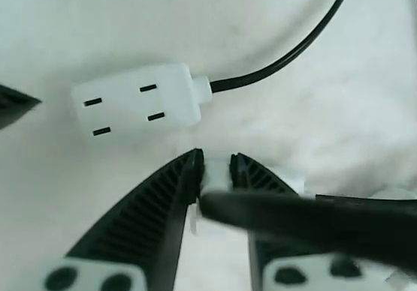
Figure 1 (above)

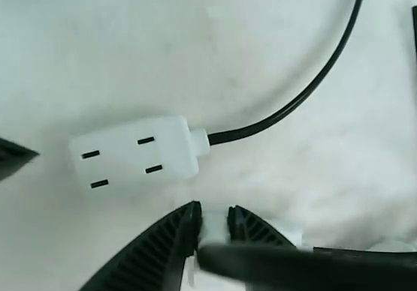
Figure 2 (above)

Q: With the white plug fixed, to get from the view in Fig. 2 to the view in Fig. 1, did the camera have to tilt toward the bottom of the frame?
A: Yes.
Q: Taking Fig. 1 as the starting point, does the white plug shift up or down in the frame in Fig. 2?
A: Down.
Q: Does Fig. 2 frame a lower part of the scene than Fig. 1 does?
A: No.
